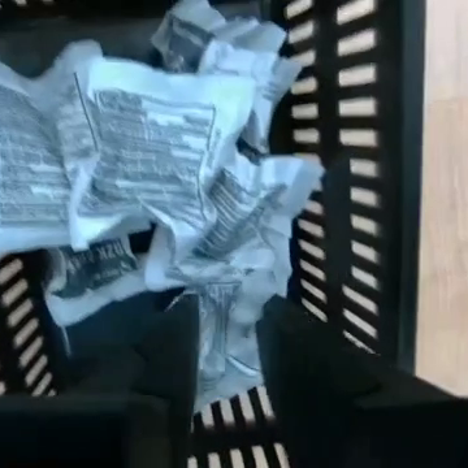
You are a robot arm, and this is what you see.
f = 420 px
Query: Looking at this frame, should the TCP go left to align with the small white packet at 95,280?
Result: yes
Query: gripper pushed 30 millimetres where it points... still short of the small white packet at 95,280?
Result: no
